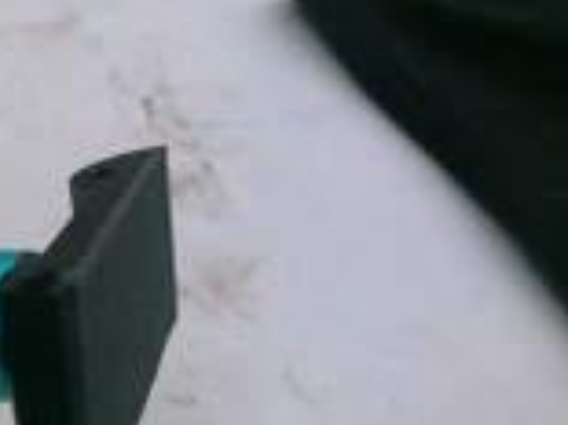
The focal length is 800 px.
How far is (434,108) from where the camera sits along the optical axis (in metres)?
0.23

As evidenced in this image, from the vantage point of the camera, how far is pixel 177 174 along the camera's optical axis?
21.1 cm

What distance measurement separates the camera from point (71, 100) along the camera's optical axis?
23.6 cm

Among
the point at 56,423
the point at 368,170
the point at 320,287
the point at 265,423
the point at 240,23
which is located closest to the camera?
the point at 56,423

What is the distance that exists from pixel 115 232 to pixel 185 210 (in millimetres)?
113

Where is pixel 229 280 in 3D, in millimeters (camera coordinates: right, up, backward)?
(-12, -15, -182)

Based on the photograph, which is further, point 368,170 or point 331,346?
point 368,170

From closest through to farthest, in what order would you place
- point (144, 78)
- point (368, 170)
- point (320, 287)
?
point (320, 287)
point (368, 170)
point (144, 78)

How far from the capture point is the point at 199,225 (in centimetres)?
19.6

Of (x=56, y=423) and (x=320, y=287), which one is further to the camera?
(x=320, y=287)

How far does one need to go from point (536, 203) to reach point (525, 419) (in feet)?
0.20

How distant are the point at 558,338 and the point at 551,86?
9.0 centimetres

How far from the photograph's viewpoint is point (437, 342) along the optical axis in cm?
17.1

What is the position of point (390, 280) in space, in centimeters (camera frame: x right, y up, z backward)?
(2.5, -1.6, -18.5)

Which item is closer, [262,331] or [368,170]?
[262,331]

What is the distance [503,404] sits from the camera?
0.16 metres

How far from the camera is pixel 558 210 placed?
0.20 meters

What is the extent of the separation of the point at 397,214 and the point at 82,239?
0.13m

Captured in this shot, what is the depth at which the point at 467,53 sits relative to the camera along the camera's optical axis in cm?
24.3

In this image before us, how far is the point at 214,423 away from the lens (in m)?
0.15

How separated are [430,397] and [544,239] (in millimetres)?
54

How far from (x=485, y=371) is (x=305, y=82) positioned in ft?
0.39

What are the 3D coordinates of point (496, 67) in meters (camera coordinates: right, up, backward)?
(0.065, 0.044, -0.239)
